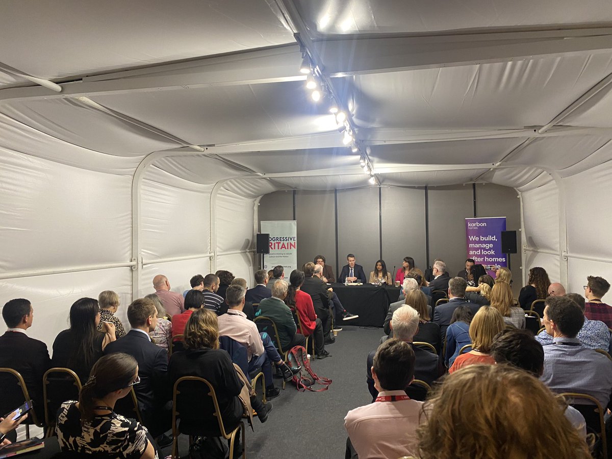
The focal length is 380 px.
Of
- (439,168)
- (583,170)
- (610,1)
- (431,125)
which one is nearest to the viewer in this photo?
(610,1)

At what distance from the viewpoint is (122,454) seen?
1.62 metres

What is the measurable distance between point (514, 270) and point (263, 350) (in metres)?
7.39

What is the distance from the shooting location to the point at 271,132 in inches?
176

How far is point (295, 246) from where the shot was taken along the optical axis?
31.2 feet

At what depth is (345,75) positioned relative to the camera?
2748 mm

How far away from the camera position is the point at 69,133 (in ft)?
12.1

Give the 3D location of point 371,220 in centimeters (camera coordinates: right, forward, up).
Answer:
(166, 973, 24)

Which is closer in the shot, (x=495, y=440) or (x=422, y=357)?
(x=495, y=440)

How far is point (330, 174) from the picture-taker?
719 cm

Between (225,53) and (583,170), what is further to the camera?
(583,170)

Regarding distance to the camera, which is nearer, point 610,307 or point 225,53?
point 225,53

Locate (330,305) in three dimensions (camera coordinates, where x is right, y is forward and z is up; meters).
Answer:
(0.41, 6.48, -1.29)

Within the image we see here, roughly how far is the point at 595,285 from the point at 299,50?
353 centimetres

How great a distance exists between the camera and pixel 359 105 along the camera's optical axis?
3768 millimetres

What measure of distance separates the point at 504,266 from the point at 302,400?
649cm

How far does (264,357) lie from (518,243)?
7.44 meters

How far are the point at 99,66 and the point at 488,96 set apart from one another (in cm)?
308

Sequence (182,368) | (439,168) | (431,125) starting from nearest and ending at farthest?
(182,368), (431,125), (439,168)

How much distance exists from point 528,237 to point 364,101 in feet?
20.7

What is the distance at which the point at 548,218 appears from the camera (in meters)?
6.89

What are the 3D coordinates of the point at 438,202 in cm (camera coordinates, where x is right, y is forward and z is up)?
(323, 932, 66)

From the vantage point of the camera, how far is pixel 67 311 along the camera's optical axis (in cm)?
384
